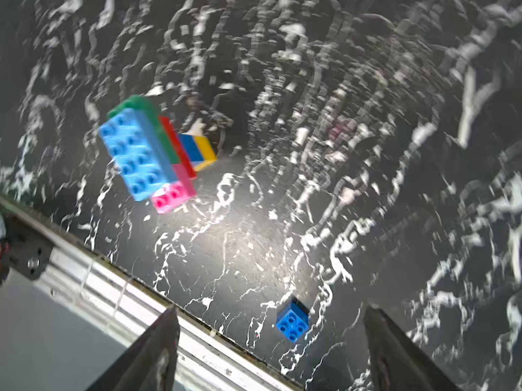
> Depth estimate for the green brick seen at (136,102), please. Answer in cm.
Maybe 20.8 cm.
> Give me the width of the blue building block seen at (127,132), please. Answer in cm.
Around 3.6 cm across.
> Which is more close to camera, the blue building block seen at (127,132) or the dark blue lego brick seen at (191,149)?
It looks like the blue building block is nearer.
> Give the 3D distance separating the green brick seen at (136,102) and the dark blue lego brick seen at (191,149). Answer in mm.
70 mm
